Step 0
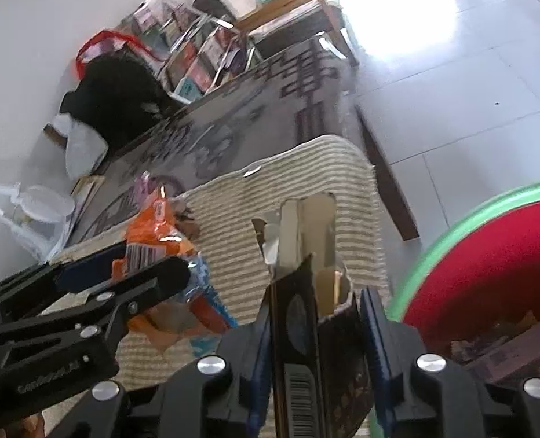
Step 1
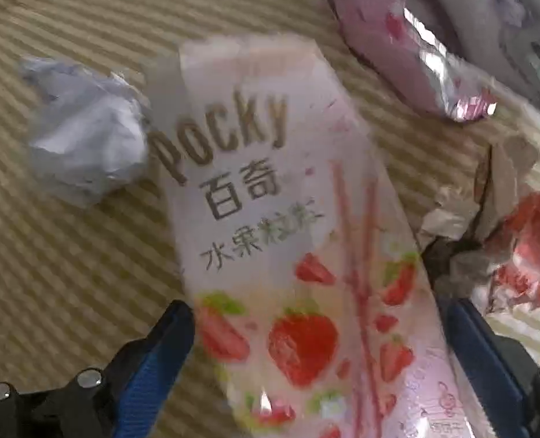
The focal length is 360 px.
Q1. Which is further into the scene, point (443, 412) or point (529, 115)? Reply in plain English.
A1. Point (529, 115), it's more distant.

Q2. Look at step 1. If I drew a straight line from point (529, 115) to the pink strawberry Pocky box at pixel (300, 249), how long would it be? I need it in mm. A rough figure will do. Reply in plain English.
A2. Looks like 154 millimeters.

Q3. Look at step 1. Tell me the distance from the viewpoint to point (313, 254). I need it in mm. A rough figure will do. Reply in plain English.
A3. Depth: 100 millimeters.

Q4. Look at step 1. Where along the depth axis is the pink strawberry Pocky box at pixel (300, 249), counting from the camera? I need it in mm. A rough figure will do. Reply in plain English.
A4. It's roughly 100 millimeters from the lens.

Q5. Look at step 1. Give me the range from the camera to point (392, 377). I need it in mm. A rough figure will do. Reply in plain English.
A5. Looks like 93 millimeters.

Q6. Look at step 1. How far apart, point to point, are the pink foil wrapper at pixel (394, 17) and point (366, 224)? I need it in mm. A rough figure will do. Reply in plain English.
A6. Best guess: 96 millimeters.

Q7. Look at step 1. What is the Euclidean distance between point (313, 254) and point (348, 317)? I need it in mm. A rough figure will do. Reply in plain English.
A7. Straight line: 21 millimeters.

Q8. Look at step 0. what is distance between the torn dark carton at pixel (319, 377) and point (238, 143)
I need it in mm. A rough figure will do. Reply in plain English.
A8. Around 507 millimeters.

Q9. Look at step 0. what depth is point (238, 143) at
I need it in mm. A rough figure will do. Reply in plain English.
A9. 568 millimeters.

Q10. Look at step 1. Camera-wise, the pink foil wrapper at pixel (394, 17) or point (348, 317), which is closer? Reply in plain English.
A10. Going with point (348, 317).

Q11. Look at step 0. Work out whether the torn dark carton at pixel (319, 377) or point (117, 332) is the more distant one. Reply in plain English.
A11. My answer is point (117, 332).

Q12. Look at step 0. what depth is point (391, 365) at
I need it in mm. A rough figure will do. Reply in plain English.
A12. The depth is 76 millimeters.

